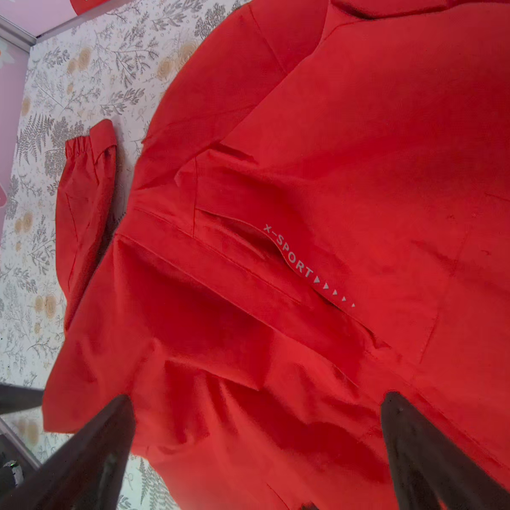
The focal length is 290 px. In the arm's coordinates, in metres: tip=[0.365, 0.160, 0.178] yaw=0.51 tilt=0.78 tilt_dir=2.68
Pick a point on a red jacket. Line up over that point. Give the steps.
Red jacket: at (343, 253)
Spot straight below the gripper: (344, 354)
Offset right in the image ≈ 0.003 m
Offset up in the image ≈ 0.068 m
Image right, in the arm's axes = (cos(yaw), sin(yaw)) = (cos(0.51), sin(0.51)) = (0.873, 0.488)
Image up, in the arm's axes = (-sin(yaw), cos(yaw)) = (-0.488, 0.873)
Move = offset right × image right + offset up × image up = 0.003 × (0.873, 0.488) + 0.068 × (-0.488, 0.873) = (-0.031, 0.061) m
New position = tip + move = (0.365, 0.160) + (-0.031, 0.061) = (0.334, 0.221) m
Length of the move = √((-0.031)² + 0.061²) = 0.068 m
Lined up to begin with (within 0.02 m)? 0.068 ≥ 0.02, so no
